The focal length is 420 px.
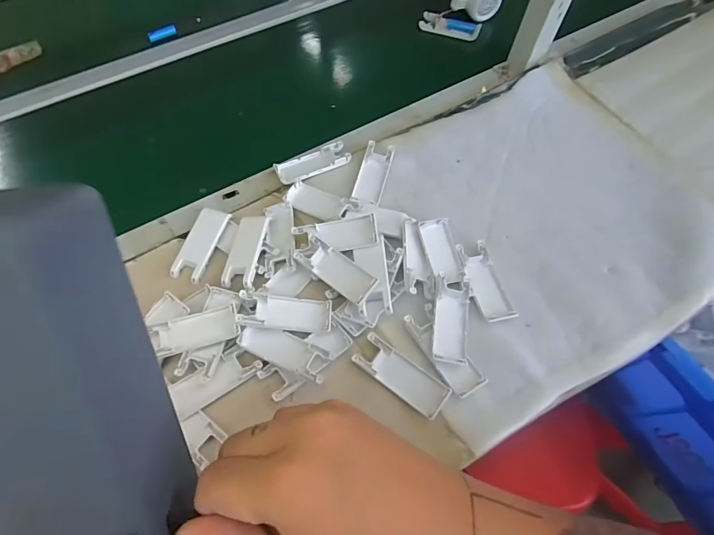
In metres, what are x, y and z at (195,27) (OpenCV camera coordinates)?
(-0.297, -0.438, 0.743)

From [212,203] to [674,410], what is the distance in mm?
676

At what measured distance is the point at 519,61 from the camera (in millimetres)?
677

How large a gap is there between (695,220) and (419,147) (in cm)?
36.2

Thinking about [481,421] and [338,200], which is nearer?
[481,421]

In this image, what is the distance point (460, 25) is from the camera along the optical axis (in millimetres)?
753

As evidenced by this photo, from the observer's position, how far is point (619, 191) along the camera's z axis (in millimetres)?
574

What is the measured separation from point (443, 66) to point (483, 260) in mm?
468

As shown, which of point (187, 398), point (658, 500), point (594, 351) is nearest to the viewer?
point (187, 398)

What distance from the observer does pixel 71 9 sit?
0.781 m

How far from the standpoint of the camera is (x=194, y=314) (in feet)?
1.508

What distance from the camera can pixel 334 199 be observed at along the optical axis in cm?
53.9

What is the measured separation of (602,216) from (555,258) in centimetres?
9.0

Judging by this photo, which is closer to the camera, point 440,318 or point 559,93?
point 440,318

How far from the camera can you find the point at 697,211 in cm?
55.8

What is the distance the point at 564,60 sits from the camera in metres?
0.692

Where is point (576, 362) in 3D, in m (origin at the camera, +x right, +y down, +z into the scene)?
(0.240, 0.105, 0.472)

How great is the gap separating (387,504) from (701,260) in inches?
21.98

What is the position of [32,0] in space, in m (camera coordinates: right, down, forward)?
(-0.630, -0.517, 0.769)

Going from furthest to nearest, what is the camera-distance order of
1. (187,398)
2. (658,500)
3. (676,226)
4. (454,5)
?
1. (658,500)
2. (454,5)
3. (676,226)
4. (187,398)

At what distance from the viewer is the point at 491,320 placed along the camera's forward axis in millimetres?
477

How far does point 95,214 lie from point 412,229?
404 mm

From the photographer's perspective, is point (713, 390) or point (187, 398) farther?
point (713, 390)
